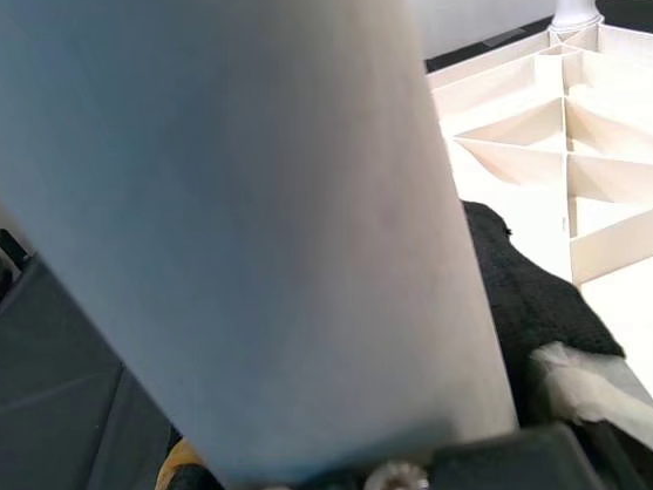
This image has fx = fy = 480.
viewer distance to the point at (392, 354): 2.3 inches
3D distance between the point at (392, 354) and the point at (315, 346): 0.4 inches
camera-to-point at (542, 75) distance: 18.2 inches
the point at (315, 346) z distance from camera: 2.1 inches
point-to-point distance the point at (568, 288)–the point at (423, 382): 1.1 inches
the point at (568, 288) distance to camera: 2.9 inches
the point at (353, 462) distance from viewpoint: 2.5 inches
